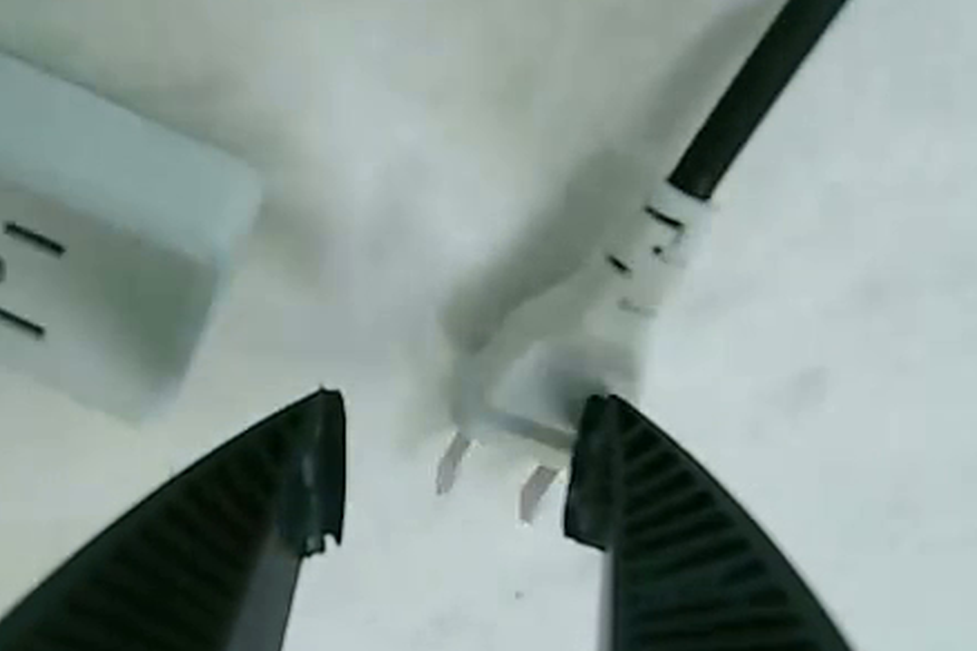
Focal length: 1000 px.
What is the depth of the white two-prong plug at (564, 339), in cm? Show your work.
Physical size ≈ 1.9 cm
Endpoints: (524, 305), (632, 396)
Apparent size = sqrt((632 - 524)^2 + (396 - 305)^2) = 141 px
Distance from the camera = focal length * physical size / apparent size = 1000 * 1.9 / 141 = 13.5 cm
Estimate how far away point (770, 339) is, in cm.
12.9
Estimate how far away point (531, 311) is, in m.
0.13
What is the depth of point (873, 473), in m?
0.14
